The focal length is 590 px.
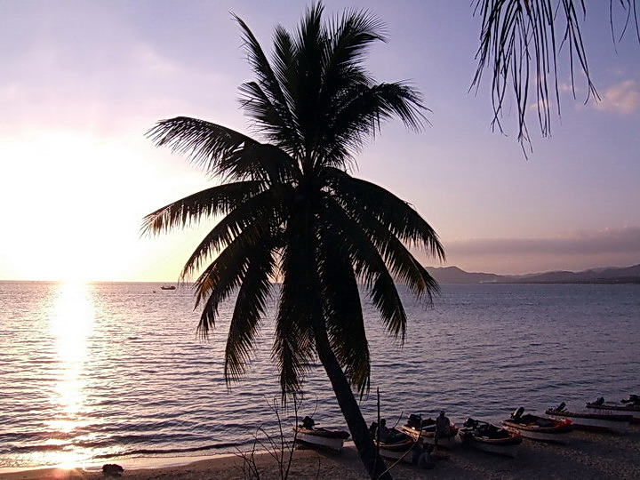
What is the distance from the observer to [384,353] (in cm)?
4925

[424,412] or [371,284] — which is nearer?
[371,284]

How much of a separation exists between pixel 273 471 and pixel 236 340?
870cm

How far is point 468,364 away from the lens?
4481 centimetres

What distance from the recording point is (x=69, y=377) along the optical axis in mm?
38906

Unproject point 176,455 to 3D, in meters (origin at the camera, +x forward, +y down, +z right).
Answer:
(20.67, 7.54, -5.02)

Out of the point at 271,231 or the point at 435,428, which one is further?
the point at 435,428

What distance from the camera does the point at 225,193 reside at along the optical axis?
10.0m

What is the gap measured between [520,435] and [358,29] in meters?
14.9

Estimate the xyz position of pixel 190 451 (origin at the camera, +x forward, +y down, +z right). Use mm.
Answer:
(21266, 7596, -4653)

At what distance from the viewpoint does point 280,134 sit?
10.4 m

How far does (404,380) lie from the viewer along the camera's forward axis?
37.1 metres

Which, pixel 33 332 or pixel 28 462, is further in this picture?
pixel 33 332

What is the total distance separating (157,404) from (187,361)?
1692 cm

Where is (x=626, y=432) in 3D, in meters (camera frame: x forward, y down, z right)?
(20.47, 6.66, 10.61)

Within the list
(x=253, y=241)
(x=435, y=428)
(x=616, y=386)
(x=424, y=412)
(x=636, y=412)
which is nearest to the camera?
(x=253, y=241)

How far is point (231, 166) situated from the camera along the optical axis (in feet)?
29.1

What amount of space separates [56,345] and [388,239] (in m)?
55.6

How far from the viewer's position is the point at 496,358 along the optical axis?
4859 cm

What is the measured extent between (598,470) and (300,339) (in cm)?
1153

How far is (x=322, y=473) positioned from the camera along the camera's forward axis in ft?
55.3

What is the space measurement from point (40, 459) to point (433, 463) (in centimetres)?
1327

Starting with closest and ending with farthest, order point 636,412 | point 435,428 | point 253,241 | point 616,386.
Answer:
1. point 253,241
2. point 435,428
3. point 636,412
4. point 616,386
